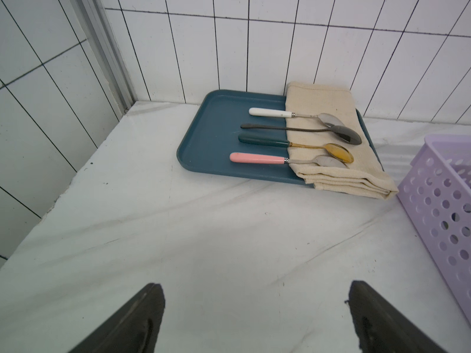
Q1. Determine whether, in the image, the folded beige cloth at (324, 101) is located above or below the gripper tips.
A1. Above.

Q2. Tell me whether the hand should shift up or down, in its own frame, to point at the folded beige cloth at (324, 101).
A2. Up.

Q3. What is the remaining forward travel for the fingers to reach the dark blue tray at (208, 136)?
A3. Around 10.3in.

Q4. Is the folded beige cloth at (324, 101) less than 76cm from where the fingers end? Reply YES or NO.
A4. YES.

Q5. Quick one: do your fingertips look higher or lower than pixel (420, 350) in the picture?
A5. Higher.

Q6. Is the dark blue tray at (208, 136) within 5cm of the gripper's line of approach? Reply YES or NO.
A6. NO.

